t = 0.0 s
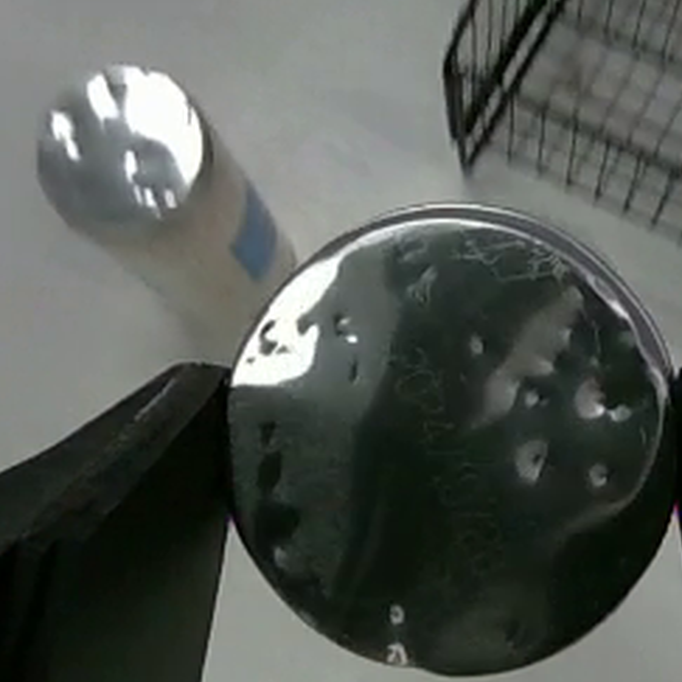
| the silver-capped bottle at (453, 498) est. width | 5.3 centimeters |
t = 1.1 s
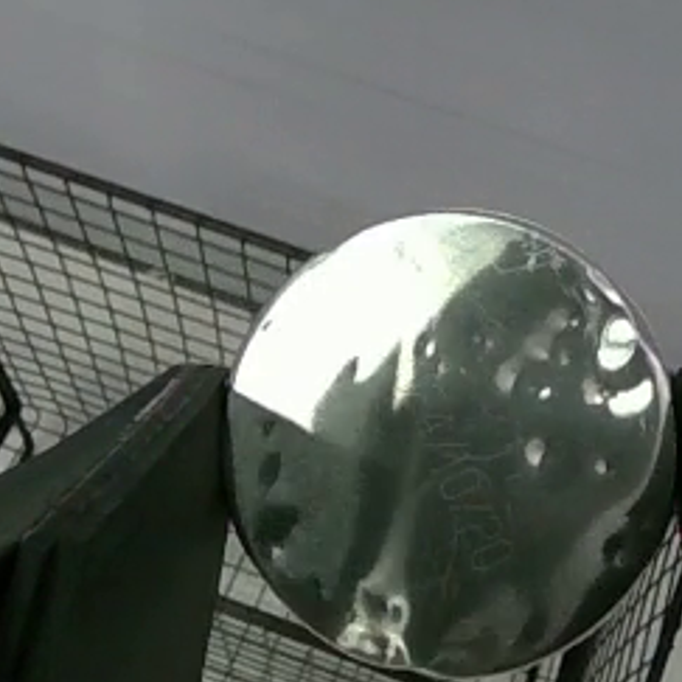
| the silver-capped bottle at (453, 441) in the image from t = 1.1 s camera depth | 13.3 centimeters |
